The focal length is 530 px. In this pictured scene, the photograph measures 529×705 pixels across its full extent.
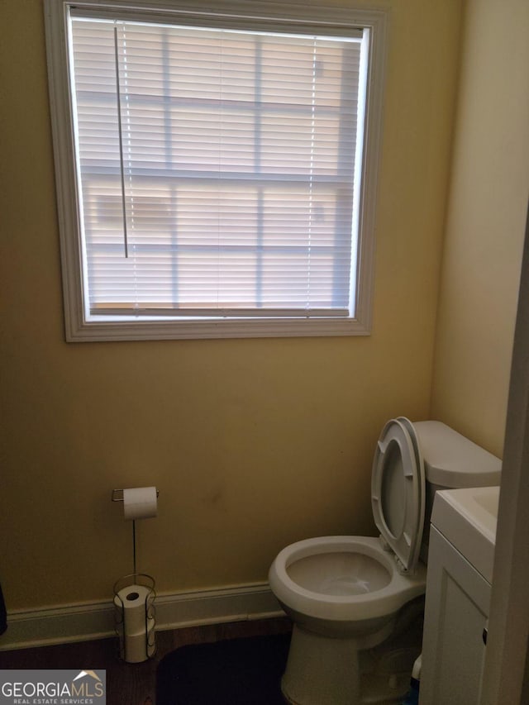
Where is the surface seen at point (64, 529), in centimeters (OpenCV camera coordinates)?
(-75, 67, 201)

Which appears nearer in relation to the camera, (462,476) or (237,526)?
(462,476)

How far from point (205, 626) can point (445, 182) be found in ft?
6.53

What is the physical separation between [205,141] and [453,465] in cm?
138

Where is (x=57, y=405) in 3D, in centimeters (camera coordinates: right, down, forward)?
(-75, 19, 192)

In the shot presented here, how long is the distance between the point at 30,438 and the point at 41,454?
74 millimetres

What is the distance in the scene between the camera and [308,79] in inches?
75.4

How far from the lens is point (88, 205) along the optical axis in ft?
6.11

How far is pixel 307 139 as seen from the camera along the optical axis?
1.96m

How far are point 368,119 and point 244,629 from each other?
2019mm

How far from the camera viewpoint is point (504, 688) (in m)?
0.59

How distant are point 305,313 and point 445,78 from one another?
1.00 meters

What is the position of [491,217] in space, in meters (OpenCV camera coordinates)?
(0.76, -0.45, 1.79)

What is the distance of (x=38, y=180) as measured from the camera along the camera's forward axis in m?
1.78

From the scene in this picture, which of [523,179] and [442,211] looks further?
[442,211]

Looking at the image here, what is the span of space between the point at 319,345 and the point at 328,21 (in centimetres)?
114

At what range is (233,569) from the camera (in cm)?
218

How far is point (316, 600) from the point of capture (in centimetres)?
164

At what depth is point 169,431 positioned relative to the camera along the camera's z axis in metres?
2.02

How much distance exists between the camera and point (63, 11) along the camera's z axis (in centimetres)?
168

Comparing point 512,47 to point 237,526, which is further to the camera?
point 237,526
